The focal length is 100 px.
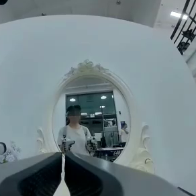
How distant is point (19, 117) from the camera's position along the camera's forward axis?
21.62 inches

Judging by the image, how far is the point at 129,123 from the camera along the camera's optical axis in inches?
22.48

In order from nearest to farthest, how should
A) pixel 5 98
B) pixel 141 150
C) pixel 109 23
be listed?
1. pixel 141 150
2. pixel 5 98
3. pixel 109 23

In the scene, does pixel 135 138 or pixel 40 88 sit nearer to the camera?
pixel 135 138

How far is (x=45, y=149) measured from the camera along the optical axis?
1.511ft

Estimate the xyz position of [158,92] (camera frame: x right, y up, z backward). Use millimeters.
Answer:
(378, 37, -624)

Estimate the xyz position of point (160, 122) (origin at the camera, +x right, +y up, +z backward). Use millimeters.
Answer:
(355, -129, -549)

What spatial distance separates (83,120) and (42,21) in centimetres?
134.3

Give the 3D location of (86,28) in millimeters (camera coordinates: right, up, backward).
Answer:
(-71, 659, -870)

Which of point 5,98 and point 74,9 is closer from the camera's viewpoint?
point 5,98

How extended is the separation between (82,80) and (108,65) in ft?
0.661

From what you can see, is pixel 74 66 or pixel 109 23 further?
pixel 109 23

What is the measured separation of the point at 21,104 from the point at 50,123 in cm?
29.1

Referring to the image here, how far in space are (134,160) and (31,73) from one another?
905 millimetres

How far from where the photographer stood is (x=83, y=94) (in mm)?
644

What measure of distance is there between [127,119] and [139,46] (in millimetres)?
580

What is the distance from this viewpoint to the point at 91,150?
522 millimetres

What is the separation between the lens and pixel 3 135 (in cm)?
48.8

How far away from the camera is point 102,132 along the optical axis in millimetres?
564

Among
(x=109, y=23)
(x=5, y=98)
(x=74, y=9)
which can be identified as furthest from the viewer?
(x=74, y=9)

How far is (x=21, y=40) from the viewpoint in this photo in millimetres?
869

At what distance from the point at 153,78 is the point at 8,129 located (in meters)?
1.051

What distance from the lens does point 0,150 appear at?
0.394ft
